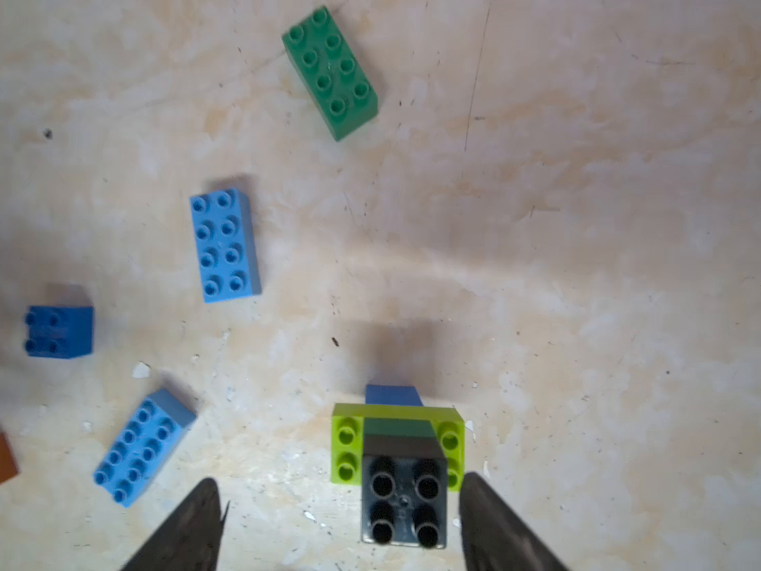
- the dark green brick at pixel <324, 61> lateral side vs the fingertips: left
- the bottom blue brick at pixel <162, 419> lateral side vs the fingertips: left
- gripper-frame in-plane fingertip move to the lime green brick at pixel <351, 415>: right 0.005 m, down 0.036 m
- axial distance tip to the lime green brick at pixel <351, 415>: 0.066 m
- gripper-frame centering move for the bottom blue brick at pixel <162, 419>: left 0.113 m, down 0.074 m
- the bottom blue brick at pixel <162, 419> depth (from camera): 0.220 m
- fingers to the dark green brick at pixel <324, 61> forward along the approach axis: 0.181 m
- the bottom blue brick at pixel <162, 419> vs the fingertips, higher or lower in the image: higher
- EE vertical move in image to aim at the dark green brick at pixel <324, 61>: up
